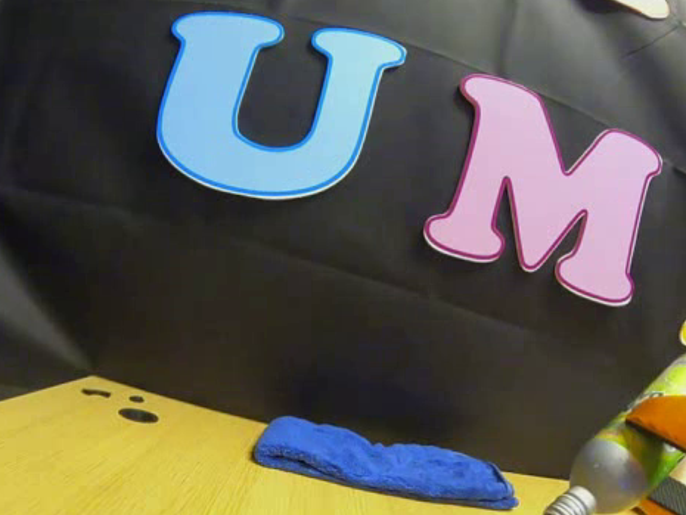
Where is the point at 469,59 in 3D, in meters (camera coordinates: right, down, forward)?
(0.208, -0.372, 0.697)

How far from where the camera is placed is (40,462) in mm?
318

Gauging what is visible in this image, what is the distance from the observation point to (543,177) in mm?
698

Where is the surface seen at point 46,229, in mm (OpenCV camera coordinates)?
(-444, -68, 628)

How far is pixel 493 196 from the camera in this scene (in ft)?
2.271

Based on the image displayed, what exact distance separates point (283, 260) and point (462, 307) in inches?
10.75

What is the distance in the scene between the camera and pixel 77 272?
25.58 inches

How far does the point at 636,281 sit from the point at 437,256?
0.369 metres

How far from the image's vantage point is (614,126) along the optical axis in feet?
2.343

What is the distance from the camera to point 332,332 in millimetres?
688

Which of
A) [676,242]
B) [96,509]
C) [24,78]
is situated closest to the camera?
[96,509]

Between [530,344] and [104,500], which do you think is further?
[530,344]

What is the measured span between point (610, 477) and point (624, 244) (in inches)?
23.89

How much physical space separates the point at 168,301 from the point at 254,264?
145mm

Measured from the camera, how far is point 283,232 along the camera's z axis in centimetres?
67.6

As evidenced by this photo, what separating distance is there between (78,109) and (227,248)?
34.6cm

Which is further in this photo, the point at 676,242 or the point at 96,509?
the point at 676,242

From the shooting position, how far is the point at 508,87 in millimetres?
696

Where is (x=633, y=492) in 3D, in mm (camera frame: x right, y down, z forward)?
(178, 143, 210)

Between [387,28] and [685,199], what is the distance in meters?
0.616

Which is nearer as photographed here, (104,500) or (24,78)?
(104,500)

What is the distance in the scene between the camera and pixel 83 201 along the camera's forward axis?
63.3 centimetres

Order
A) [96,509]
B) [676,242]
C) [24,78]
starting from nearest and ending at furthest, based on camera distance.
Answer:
[96,509] → [24,78] → [676,242]
